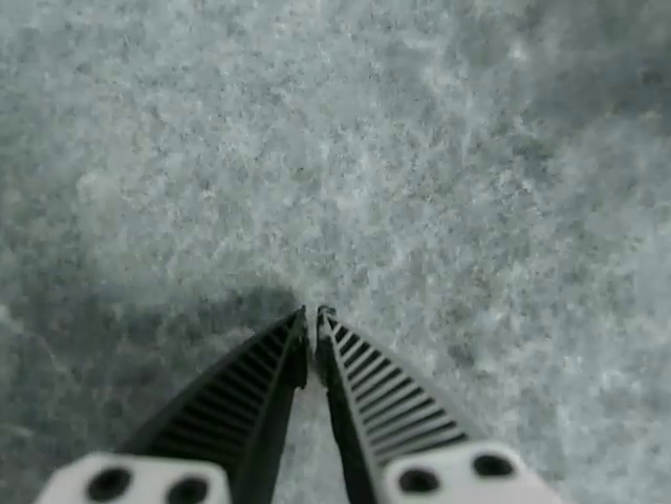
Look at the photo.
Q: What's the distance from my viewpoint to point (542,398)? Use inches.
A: 5.3 inches
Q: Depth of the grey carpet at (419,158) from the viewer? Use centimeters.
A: 14.8 centimeters
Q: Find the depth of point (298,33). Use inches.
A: 6.2 inches
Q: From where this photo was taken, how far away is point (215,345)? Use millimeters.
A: 139 millimeters
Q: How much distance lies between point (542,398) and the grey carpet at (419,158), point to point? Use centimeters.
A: 7.9 centimeters
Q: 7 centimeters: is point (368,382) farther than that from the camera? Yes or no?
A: yes
